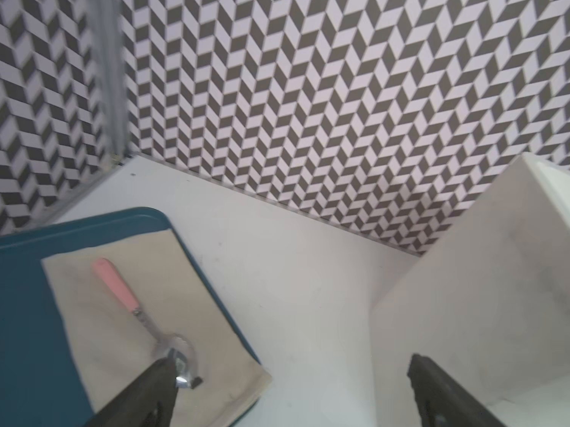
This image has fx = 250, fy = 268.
Is the blue tray located at (10, 374) on the gripper's right or left side? Answer in a sentence. Answer: With respect to the fingers, the blue tray located at (10, 374) is located on the left.
Looking down from my wrist, is the beige cloth located at (112, 344) off to my left? (Y/N) Answer: Y
How far forward of the tool tip is the blue tray located at (10, 374), along the tool axis? Answer in a sentence. Answer: The gripper's remaining advance to be level with the blue tray located at (10, 374) is 3.5in.
How much farther forward along the approach axis is the beige cloth located at (112, 344) than the fingertips? Answer in a sentence. Answer: Along where the gripper points, the separation between its tips and the beige cloth located at (112, 344) is 4.9in.
Teleop check: in the wrist view, should I jog up or down to line up with the blue tray located at (10, 374), and how far? Answer in a sentence. Answer: To line the gripper up with the blue tray located at (10, 374) in its own frame, it must move 5.5in down.
